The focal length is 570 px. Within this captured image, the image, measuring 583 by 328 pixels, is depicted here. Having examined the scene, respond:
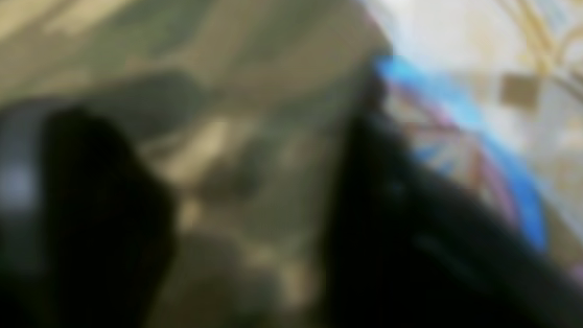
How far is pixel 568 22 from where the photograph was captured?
134mm

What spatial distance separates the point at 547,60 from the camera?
0.133 meters

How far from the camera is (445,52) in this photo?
0.133 metres

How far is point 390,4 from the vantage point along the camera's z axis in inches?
5.28

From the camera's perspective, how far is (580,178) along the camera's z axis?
130 millimetres

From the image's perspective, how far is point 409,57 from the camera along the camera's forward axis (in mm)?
133
